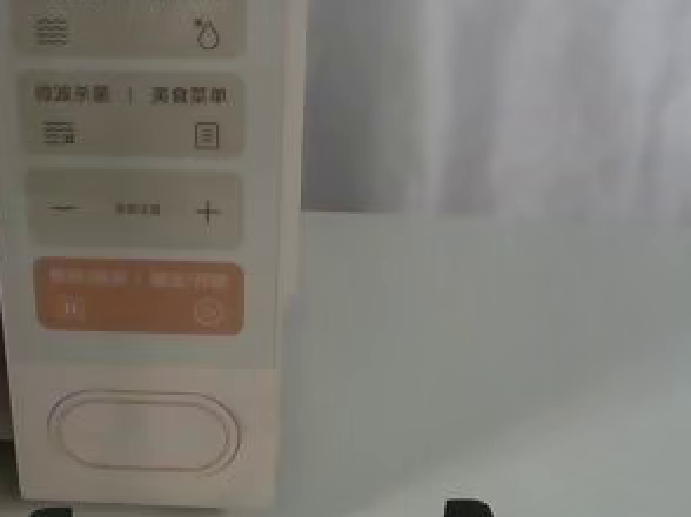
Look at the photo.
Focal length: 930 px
the wide cream pill-shaped button camera depth: 27.8 centimetres
the wide cream pill-shaped button long side: 5.7 centimetres
